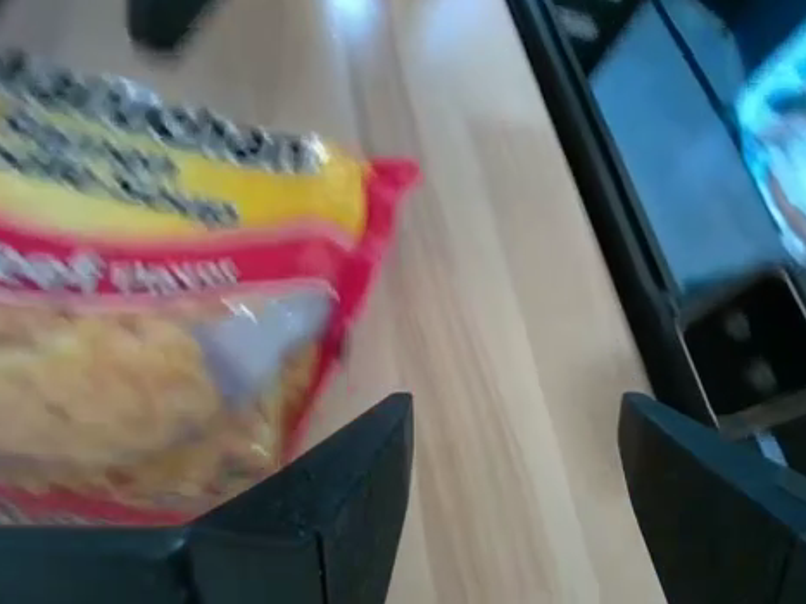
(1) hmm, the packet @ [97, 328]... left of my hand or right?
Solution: left
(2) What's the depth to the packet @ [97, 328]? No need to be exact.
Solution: ~11 centimeters
